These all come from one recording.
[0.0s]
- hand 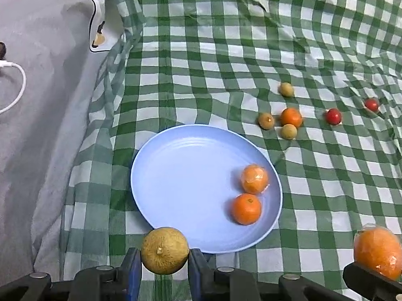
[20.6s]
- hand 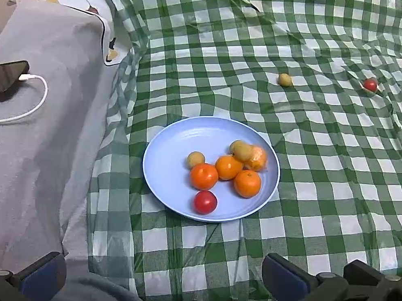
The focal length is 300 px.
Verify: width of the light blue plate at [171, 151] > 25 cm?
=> No
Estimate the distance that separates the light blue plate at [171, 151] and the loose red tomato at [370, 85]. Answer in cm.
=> 48.2 cm
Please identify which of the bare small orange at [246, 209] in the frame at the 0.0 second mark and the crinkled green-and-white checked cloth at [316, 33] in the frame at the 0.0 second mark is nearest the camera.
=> Looks like the bare small orange.
